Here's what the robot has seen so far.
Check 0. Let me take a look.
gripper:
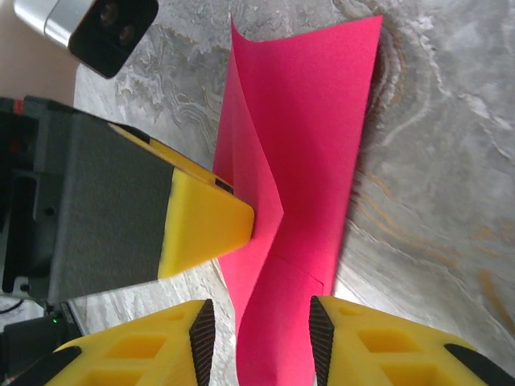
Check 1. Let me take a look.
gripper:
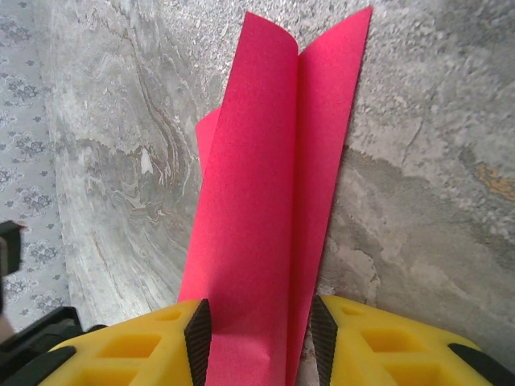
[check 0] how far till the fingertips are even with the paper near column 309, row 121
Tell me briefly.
Approx. 2.5 inches.
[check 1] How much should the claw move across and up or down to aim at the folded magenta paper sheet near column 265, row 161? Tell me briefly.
0.0 inches right and 1.7 inches up should do it.
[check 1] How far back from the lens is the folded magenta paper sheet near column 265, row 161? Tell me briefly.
3.5 inches.
